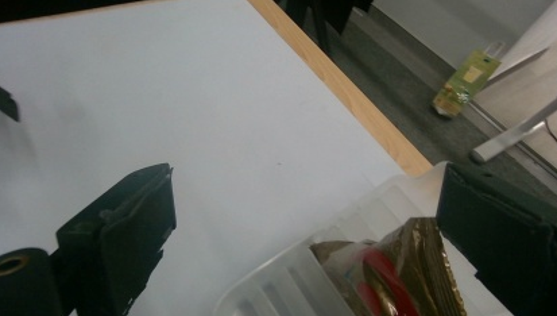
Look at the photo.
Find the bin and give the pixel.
(291, 274)

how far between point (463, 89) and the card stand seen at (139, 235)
Card stand not found

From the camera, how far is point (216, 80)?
15.4 inches

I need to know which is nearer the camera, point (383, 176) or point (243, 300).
Point (243, 300)

